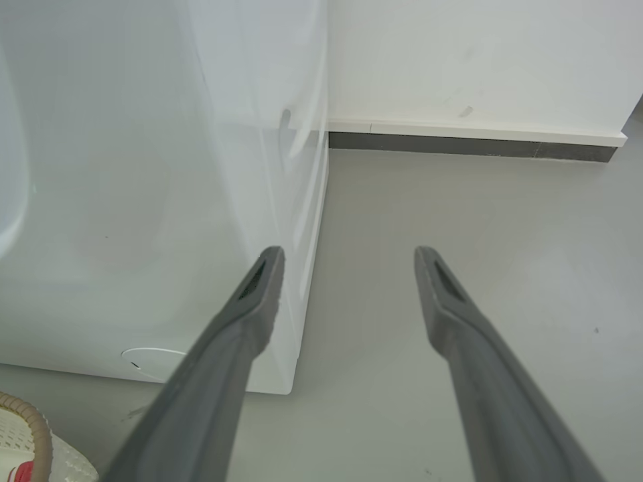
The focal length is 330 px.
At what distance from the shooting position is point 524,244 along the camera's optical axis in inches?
23.14

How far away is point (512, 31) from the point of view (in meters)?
0.590

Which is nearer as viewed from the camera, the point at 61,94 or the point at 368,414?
the point at 61,94

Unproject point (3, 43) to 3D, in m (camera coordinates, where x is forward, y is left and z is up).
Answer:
(0.124, 0.120, 0.075)

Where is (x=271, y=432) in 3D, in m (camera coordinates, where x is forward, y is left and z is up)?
(0.397, 0.060, -0.229)

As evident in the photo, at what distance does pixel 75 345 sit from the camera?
1.136 feet

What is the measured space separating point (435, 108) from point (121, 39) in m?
0.721

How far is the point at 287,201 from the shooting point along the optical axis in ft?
1.010

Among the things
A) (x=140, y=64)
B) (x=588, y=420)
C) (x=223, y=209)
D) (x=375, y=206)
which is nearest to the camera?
(x=140, y=64)

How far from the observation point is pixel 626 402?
394mm

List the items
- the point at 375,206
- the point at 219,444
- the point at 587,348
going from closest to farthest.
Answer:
1. the point at 219,444
2. the point at 587,348
3. the point at 375,206

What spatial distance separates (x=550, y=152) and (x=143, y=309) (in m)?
0.878

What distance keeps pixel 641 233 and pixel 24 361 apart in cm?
102.9

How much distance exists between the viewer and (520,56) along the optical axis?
616mm

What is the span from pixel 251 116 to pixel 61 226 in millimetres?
130

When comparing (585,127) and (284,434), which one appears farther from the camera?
(585,127)

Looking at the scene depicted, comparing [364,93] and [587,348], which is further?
[364,93]

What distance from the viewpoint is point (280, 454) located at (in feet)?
1.249

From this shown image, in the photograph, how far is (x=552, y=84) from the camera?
25.24 inches

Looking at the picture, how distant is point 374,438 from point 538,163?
72.8 cm

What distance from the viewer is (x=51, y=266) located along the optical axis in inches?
9.26

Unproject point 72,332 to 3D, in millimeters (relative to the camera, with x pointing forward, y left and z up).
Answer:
(322, 236, -87)

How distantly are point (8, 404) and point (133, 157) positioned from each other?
0.914ft
